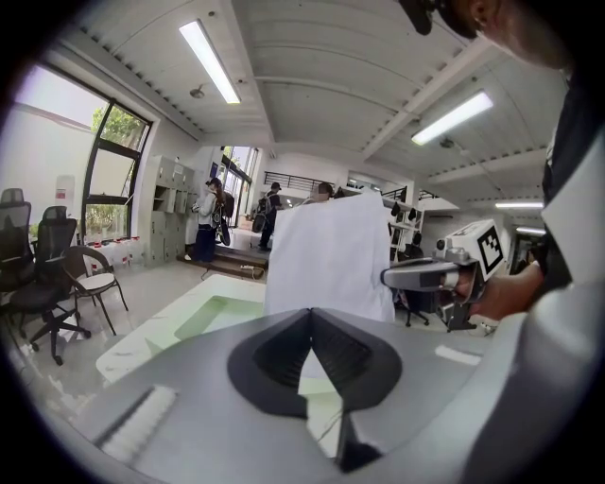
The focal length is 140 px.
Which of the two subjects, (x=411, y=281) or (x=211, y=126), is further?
(x=211, y=126)

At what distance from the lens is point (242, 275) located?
2414 mm

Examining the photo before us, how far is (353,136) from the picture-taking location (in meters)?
2.289

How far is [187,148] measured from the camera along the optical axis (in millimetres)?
2389

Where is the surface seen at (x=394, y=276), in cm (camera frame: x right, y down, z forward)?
(12.1, 4.9, 17.1)

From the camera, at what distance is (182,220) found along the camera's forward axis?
2.387m

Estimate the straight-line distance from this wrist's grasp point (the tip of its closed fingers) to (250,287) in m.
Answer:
0.682

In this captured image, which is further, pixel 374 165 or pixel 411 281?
pixel 374 165

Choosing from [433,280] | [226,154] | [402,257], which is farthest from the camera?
[226,154]

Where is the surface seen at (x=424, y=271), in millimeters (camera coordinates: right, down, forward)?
(154, 41, 149)

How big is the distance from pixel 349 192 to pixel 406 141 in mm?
1439

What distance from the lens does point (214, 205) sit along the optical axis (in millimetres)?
2221

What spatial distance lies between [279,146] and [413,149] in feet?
8.910

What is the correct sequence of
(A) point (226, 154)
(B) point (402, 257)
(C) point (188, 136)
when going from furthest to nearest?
(A) point (226, 154)
(C) point (188, 136)
(B) point (402, 257)

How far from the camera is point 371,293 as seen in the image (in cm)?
18.1

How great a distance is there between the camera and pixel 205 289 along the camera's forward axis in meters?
0.566

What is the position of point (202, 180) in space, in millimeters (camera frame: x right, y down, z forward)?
(-2726, -1613, 3185)

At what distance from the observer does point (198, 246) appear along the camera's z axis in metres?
2.302

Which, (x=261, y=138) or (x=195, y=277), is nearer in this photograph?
(x=195, y=277)

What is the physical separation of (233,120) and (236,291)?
3.247 m

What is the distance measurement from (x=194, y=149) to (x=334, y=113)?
10.663 ft

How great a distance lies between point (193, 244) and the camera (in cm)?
277.7

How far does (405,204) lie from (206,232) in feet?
12.445

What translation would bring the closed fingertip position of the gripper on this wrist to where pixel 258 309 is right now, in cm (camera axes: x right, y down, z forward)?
(-18.4, 21.3, 39.0)

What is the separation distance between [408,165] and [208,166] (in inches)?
204.78

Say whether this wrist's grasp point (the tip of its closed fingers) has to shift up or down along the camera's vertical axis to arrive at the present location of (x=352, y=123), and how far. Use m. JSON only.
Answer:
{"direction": "up", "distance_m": 2.006}

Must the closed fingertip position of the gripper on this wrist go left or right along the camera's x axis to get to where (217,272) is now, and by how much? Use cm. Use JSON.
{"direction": "left", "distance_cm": 160.0}
